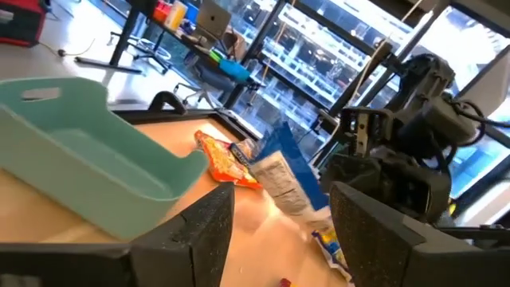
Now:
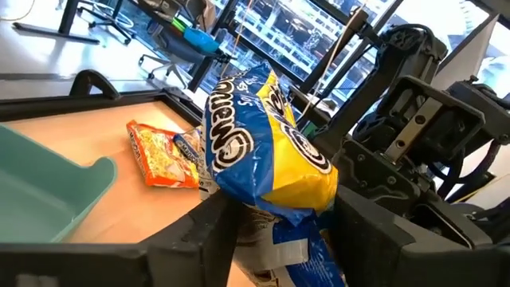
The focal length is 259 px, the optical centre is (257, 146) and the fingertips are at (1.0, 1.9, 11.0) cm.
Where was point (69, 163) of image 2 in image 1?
[170, 153]
